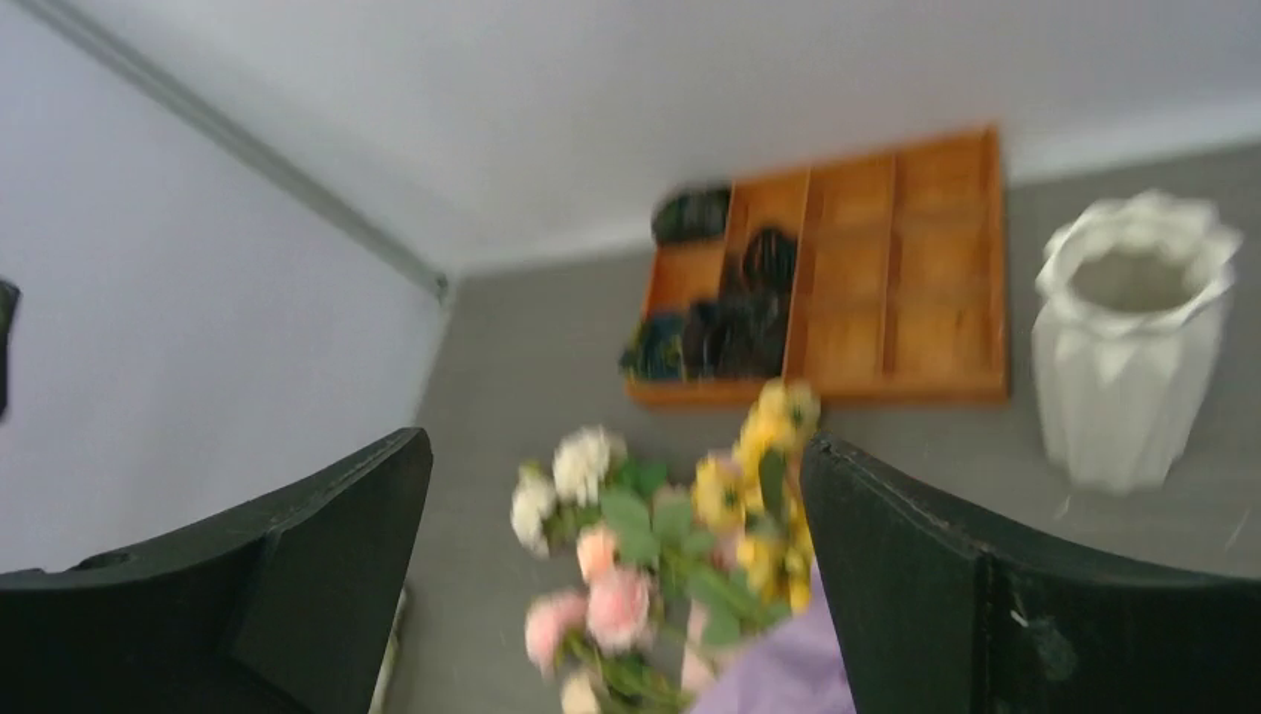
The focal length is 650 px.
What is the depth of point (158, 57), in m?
0.709
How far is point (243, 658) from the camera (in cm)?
7.7
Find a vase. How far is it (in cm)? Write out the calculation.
Pixel: (1124, 372)
Edges: (1036, 321), (1216, 358)
Size in pixels = √((1216 - 1036)² + (358 - 321)²) = 184 px
Actual size ≈ 9.4 cm
Depth = focal length × actual size / size in pixels = 650 × 9.4 / 184 = 33.2 cm
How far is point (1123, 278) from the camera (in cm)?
31.6
